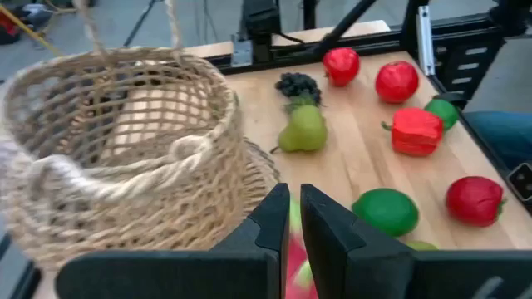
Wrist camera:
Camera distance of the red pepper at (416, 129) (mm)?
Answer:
429 millimetres
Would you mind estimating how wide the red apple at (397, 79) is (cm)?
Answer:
7.8 centimetres
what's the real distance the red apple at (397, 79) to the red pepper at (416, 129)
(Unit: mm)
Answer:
137 millimetres
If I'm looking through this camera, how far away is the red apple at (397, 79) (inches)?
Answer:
20.4 inches
